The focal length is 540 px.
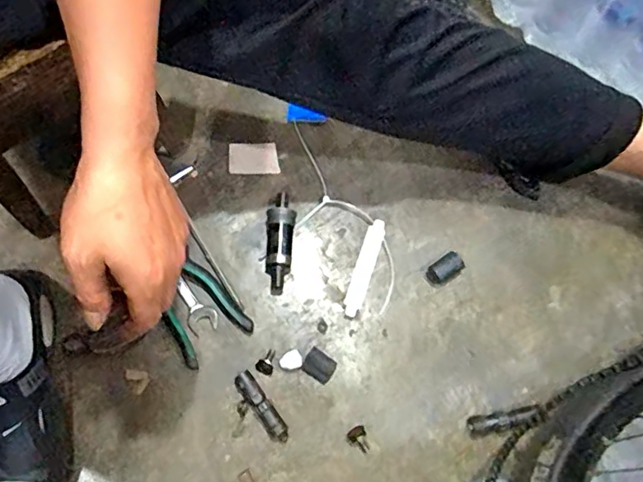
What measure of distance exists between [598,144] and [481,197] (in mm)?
147

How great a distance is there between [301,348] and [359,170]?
239mm

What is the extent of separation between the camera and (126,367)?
0.603 meters

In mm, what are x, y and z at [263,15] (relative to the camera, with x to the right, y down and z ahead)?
(-49, -189, 452)

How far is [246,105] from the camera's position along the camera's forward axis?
2.393ft

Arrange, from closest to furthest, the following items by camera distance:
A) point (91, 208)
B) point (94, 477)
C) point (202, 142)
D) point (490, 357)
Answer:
point (91, 208)
point (94, 477)
point (490, 357)
point (202, 142)

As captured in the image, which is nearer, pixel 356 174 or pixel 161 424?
pixel 161 424

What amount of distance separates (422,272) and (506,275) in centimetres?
10.4

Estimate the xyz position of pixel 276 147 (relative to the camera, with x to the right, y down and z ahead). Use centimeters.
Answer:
(-5.9, -12.2, 70.4)

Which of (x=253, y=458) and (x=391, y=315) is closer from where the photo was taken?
(x=253, y=458)

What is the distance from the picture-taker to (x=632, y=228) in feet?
2.327

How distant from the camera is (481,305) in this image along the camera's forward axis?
66.1 cm

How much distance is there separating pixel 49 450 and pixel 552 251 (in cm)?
62.2

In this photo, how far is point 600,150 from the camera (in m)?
0.611

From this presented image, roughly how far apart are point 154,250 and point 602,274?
560 mm

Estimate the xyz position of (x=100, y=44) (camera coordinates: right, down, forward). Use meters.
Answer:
(-0.132, -0.118, 0.314)

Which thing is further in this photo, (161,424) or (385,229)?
(385,229)

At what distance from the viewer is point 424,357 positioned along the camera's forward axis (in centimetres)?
63.5

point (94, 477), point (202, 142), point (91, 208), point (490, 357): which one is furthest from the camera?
point (202, 142)

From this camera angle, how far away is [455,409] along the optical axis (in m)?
0.615

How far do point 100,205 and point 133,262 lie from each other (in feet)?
0.138

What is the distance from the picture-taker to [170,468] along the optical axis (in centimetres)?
57.4

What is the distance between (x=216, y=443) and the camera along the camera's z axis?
1.923ft
